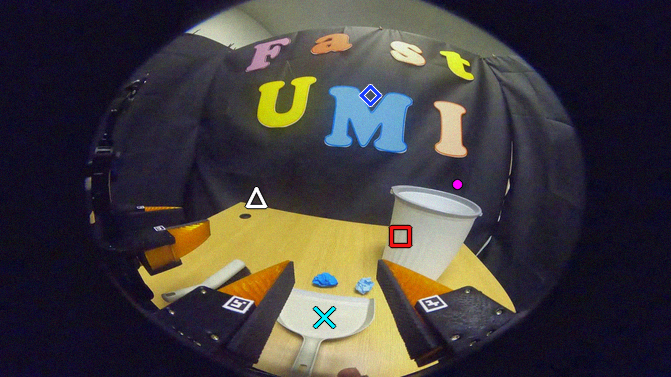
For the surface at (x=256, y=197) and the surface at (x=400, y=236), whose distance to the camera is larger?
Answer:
the surface at (x=256, y=197)
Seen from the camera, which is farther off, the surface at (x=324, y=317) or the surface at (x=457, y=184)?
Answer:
the surface at (x=457, y=184)
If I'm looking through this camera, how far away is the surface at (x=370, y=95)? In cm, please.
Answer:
50.9 centimeters
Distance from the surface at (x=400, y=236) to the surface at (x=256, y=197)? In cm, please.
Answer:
67.6 centimeters
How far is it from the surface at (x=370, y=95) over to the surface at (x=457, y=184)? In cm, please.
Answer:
53.6 centimeters
